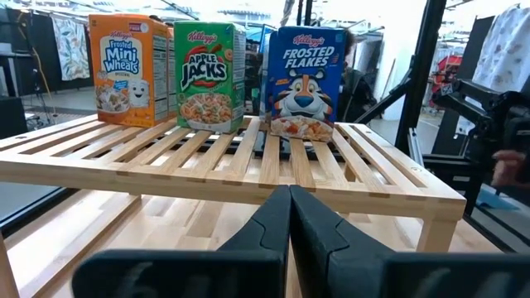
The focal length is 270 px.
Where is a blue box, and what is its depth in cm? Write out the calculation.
Pixel: (306, 50)
Endpoints: (298, 136), (309, 27)
Size in the image = √((309 - 298)² + (136 - 27)²) = 110 px
True size ≈ 11.8 cm
Distance from the camera = focal length × true size / size in the image = 270 × 11.8 / 110 = 29.0 cm
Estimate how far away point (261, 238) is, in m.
0.063
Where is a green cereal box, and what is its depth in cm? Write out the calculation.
Pixel: (209, 41)
Endpoints: (207, 129), (210, 22)
Size in the image = √((210 - 207)² + (129 - 22)²) = 107 px
True size ≈ 11.7 cm
Distance from the camera = focal length × true size / size in the image = 270 × 11.7 / 107 = 29.5 cm
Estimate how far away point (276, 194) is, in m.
0.093
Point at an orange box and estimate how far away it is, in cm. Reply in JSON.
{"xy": [127, 36], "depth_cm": 29.3}
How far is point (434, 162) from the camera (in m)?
0.744
